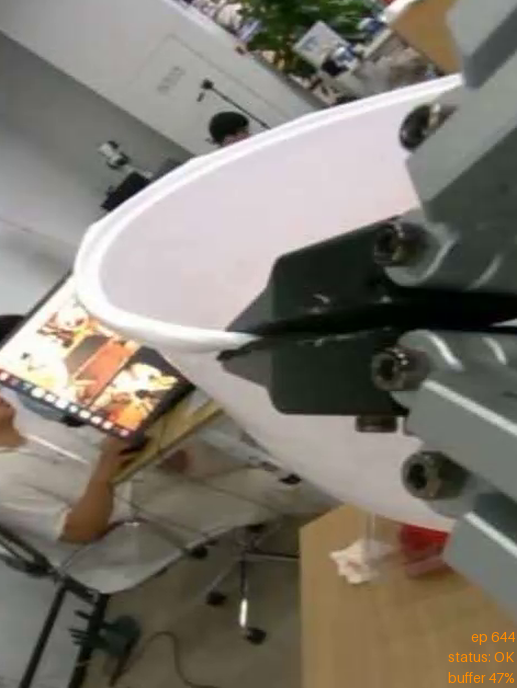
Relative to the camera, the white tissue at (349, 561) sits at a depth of 0.75 m.
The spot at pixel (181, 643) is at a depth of 2.41 m.
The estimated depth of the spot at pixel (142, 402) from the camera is 1.43 m.
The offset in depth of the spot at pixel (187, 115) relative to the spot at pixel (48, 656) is 2.43 m.
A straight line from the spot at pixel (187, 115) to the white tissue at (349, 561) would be 5.02 m long.
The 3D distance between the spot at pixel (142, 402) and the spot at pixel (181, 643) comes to 1.59 m.
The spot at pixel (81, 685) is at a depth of 2.68 m.
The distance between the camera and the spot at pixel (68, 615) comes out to 2.89 m.
